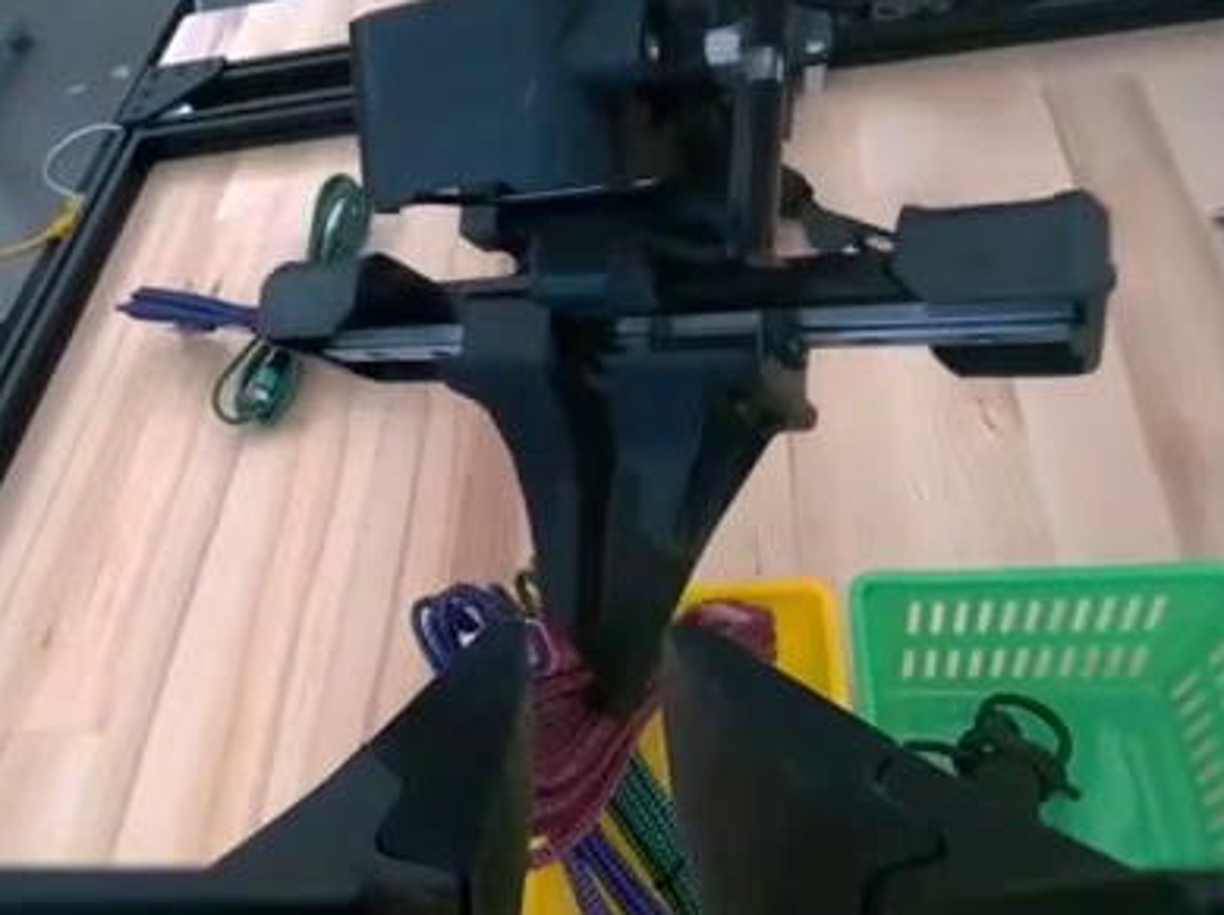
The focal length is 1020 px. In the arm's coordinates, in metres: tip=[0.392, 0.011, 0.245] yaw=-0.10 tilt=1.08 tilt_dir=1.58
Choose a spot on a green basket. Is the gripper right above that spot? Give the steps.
Green basket: pixel (1134, 646)
Where the gripper would land: below the image
Gap right in the image ≈ 0.145 m
Gap up in the image ≈ 0.118 m
Image right, in the arm's axes = (cos(yaw), sin(yaw)) = (cos(-0.10), sin(-0.10)) = (0.995, -0.100)
Image up, in the arm's axes = (-sin(yaw), cos(yaw)) = (0.100, 0.995)
Move = gap right · image right + gap up · image up = 0.145 · (0.995, -0.100) + 0.118 · (0.100, 0.995) = (0.156, 0.103) m
Target = tip + move = (0.392, 0.011) + (0.156, 0.103) = (0.548, 0.114) m
Length of the move = √(0.156² + 0.103²) = 0.187 m
Lined up (within 0.02 m)? 0.187 ≥ 0.02, so no
